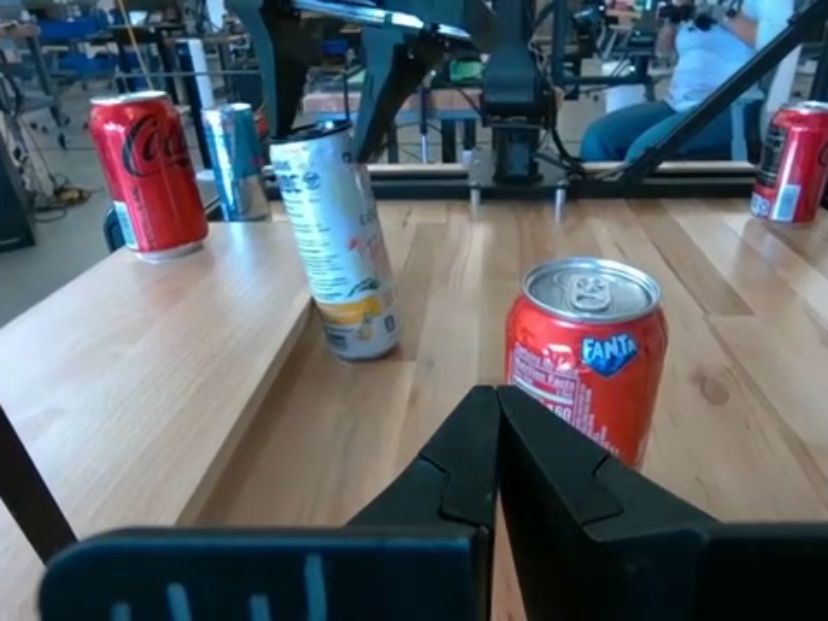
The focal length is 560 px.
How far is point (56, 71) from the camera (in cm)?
412.5
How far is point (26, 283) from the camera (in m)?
2.613
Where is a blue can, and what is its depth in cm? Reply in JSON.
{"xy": [226, 119], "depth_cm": 58.6}
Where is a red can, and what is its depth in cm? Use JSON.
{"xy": [587, 318], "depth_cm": 20.4}
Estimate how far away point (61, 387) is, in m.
0.305
